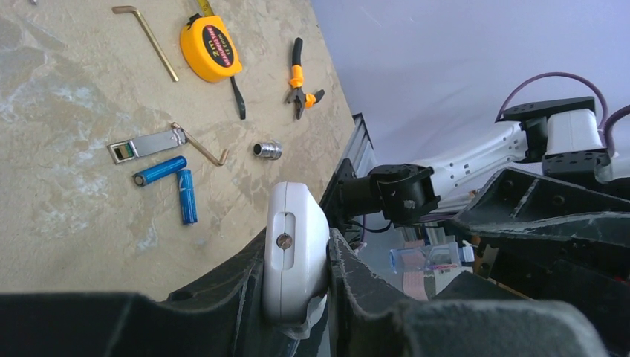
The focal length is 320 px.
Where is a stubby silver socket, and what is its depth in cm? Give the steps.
Pixel: (267, 150)
Opposite edges: (253, 150), (282, 150)
Apparent size = 282 - 253 = 29 px
Real size: about 3.3 cm
Depth = focal length * real size / apparent size = 320 * 3.3 / 29 = 36.4 cm
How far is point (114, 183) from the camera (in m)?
0.21
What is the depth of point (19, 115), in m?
0.17
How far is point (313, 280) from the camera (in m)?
0.10
